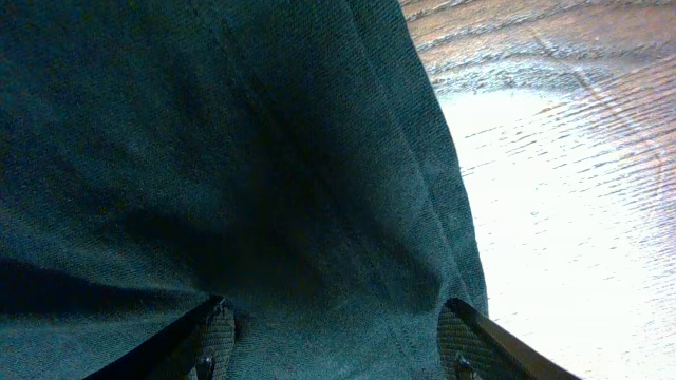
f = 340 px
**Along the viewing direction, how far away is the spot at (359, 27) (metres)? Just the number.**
0.067

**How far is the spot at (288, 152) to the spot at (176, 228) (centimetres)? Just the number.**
3.4

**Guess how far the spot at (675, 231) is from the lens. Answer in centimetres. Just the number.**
10.5

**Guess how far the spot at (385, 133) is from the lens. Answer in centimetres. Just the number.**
7.8

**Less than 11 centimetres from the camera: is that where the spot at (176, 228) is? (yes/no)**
Yes.

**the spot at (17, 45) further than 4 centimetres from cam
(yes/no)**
Yes.

